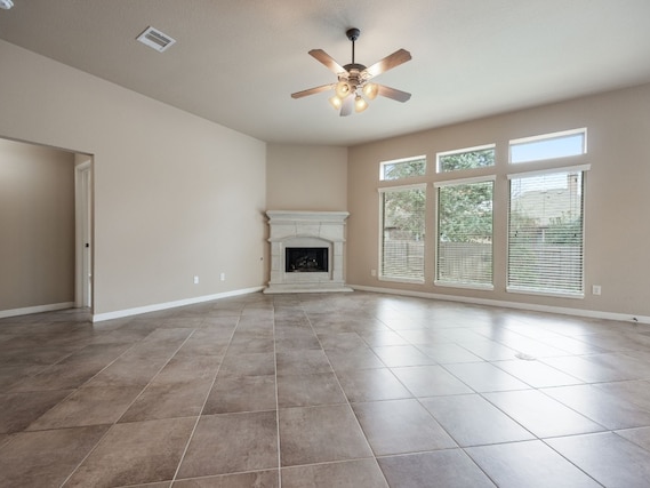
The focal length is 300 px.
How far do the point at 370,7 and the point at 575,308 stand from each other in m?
5.07

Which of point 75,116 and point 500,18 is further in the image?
point 75,116

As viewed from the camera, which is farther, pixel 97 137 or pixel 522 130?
pixel 522 130

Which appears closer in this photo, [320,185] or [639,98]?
[639,98]

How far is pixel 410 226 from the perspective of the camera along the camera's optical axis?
6366 millimetres

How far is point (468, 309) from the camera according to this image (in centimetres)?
511

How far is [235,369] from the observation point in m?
2.57

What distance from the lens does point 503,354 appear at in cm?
306

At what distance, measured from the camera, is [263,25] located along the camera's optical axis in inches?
116

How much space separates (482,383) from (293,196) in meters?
5.33

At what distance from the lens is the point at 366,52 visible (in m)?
3.42

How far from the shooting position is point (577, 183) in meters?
4.80

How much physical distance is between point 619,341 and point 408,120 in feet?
14.0

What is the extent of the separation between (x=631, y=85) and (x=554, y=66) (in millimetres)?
1524

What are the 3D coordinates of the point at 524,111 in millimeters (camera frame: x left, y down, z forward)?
(-3292, -2197, 5136)

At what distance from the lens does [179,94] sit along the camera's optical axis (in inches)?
171

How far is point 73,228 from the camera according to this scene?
15.8 feet

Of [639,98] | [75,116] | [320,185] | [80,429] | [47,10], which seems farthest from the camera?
[320,185]

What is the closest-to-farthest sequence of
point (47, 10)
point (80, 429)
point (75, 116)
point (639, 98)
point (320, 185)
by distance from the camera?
point (80, 429), point (47, 10), point (75, 116), point (639, 98), point (320, 185)

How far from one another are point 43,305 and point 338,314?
467 cm

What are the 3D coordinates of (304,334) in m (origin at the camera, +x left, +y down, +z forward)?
(0.26, 1.09, 3.59)

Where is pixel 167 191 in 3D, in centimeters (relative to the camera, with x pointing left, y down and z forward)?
(259, -86, 474)

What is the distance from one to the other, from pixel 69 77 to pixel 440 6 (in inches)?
171
